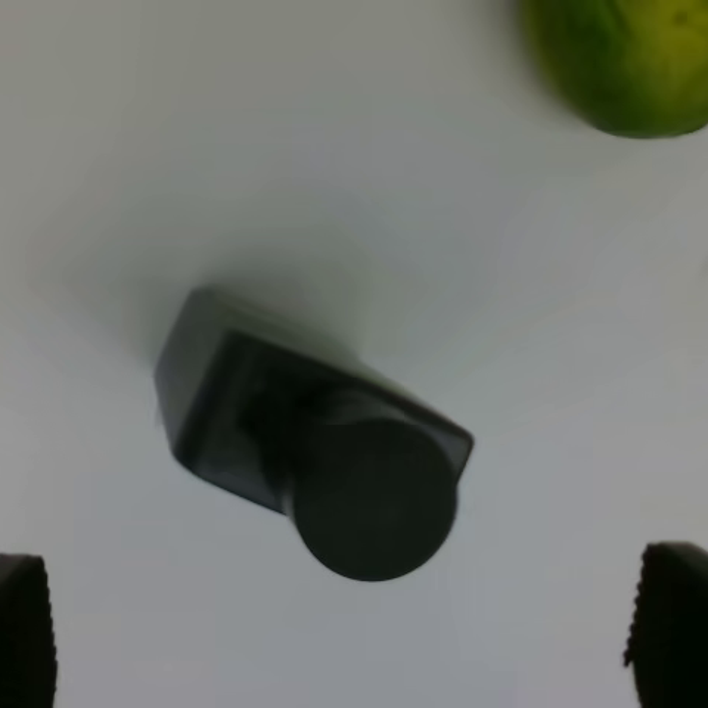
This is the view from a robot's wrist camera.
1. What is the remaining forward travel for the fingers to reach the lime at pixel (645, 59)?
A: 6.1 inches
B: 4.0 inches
A
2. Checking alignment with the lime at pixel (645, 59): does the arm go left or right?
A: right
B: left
A
